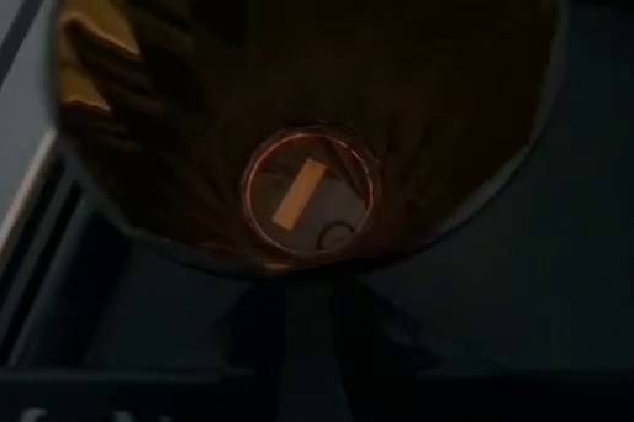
In the tool frame, the up-or-down offset from the tool line to the cup is fourteen millimetres up.
The axial distance from the jaws to the cup is fifty-six millimetres.
